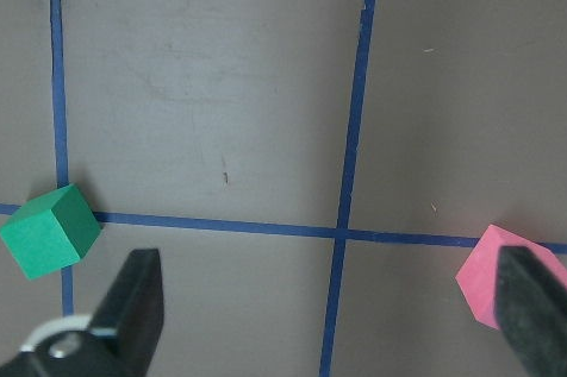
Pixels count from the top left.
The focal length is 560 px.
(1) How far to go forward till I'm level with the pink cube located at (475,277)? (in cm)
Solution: Estimated 27.6 centimeters.
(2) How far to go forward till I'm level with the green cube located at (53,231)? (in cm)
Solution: Estimated 24.8 centimeters.
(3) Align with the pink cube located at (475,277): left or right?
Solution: Right, as far as I can tell.
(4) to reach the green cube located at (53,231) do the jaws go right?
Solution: no
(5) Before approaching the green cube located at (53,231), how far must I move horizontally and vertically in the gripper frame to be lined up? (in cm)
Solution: Go 19.8 centimeters left and 9.9 centimeters down.
